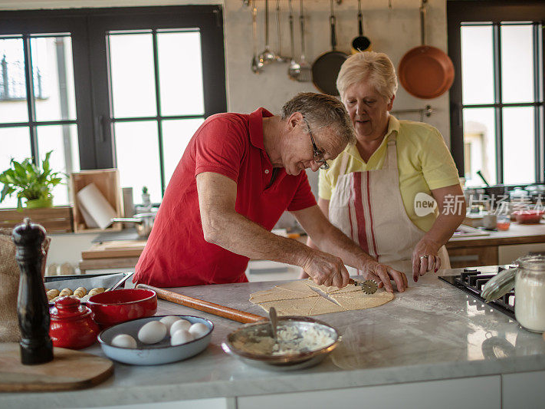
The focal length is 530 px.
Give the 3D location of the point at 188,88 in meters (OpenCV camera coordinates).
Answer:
(-0.59, -0.81, 3.68)

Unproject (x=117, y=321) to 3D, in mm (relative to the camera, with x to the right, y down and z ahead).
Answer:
(-371, 281, 1264)

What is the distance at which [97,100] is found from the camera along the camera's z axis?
3.60m

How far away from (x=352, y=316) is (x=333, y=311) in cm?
6

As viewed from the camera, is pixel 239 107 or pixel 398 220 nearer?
pixel 398 220

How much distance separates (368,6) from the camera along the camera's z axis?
11.5 ft

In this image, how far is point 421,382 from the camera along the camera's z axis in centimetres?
105

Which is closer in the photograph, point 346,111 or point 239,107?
point 346,111

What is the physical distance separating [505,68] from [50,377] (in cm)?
378

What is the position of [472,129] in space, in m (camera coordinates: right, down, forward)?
(1.46, -0.55, 3.81)

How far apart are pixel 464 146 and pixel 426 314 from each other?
274cm

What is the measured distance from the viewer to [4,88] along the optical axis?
11.8ft

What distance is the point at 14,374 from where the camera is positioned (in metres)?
1.00

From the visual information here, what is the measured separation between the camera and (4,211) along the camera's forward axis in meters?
3.33

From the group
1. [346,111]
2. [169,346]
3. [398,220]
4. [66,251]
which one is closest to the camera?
[169,346]

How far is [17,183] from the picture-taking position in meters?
3.38

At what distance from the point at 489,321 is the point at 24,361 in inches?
41.1

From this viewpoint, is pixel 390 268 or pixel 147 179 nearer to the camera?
pixel 390 268

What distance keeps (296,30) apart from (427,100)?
1015 mm

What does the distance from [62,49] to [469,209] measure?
2918 mm

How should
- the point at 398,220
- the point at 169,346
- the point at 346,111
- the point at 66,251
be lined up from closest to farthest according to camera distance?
the point at 169,346, the point at 346,111, the point at 398,220, the point at 66,251

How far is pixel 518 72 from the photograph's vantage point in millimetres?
3840

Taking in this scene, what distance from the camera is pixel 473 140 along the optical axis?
3.82 m
